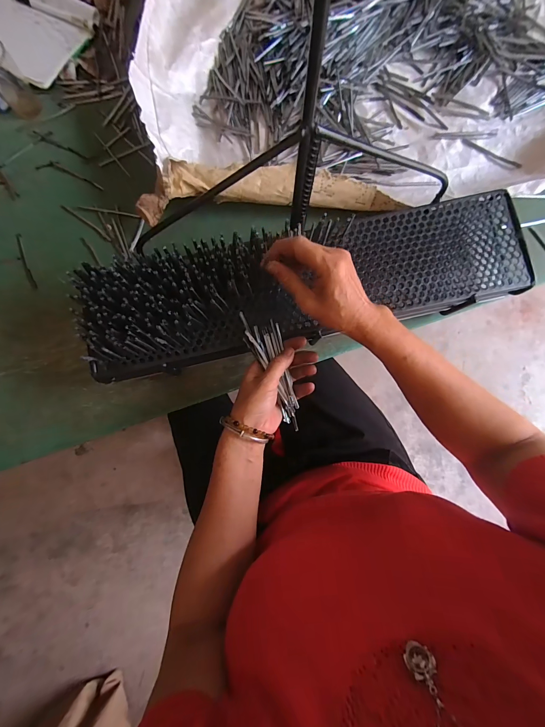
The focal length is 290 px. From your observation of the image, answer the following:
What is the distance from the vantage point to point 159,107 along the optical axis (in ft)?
1.530

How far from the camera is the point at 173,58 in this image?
18.79 inches

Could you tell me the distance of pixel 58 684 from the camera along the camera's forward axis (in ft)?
3.344

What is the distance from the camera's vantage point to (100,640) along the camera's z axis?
3.483ft

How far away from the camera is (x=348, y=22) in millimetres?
503

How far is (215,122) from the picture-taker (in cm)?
49.9

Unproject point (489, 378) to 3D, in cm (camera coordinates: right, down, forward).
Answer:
(81.0, 5.7, 108.8)

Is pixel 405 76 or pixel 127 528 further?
pixel 127 528

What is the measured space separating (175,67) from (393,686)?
0.777m

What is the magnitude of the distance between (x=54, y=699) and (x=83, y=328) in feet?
4.833

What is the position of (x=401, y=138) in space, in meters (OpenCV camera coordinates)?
(0.223, -0.388, 0.503)

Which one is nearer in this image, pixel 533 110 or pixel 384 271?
pixel 384 271

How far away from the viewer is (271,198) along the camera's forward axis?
0.448 m

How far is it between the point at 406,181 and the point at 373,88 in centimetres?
17.9

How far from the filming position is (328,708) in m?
0.169

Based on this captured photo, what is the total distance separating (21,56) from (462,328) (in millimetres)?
1354

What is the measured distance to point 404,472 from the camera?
44.8cm

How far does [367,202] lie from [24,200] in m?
0.564

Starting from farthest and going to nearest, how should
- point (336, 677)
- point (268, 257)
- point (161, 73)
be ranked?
point (161, 73)
point (268, 257)
point (336, 677)

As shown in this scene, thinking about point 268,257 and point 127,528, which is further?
point 127,528

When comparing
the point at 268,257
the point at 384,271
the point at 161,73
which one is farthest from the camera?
the point at 161,73

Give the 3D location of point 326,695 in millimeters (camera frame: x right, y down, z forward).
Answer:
(33, 199, 174)

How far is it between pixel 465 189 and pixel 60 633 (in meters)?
1.717
